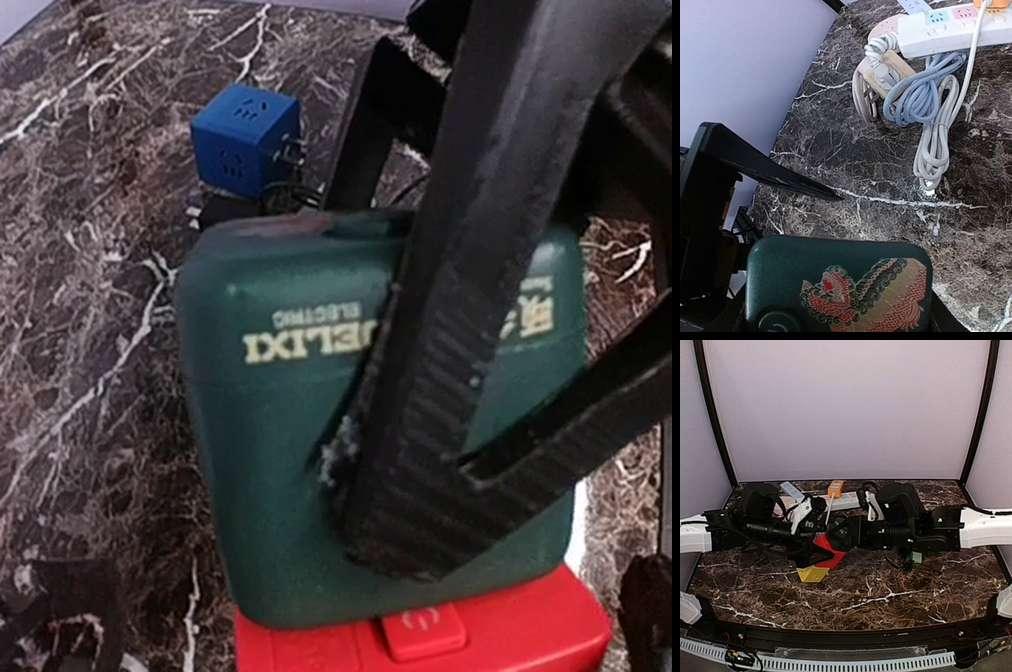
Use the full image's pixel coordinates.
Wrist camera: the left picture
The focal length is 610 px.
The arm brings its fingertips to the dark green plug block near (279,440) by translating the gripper 1.3cm left, 4.0cm up and 0.5cm back.
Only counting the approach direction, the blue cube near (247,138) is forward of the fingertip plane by 34.0cm.
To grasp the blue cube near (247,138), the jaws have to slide left.
